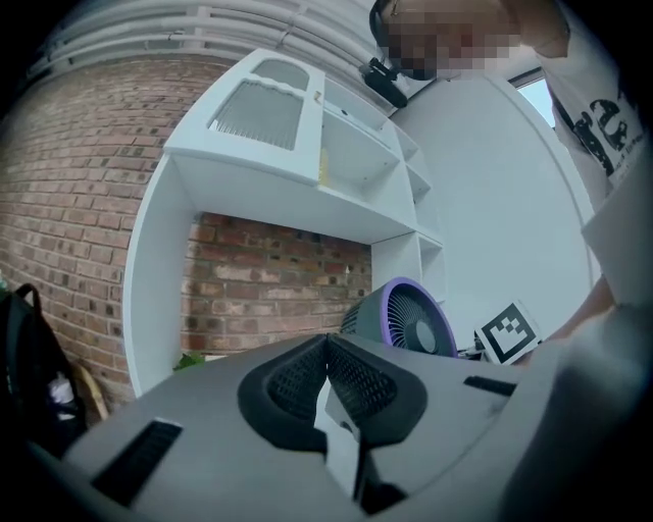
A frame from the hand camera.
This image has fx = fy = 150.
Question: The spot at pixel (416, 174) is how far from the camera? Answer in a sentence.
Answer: It's about 63.9 cm away.

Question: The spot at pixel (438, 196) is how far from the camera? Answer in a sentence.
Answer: It's about 71.2 cm away.

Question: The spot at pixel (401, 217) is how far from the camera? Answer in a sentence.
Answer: It's about 57.0 cm away.

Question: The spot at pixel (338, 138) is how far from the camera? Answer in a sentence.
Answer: It's about 49.3 cm away.

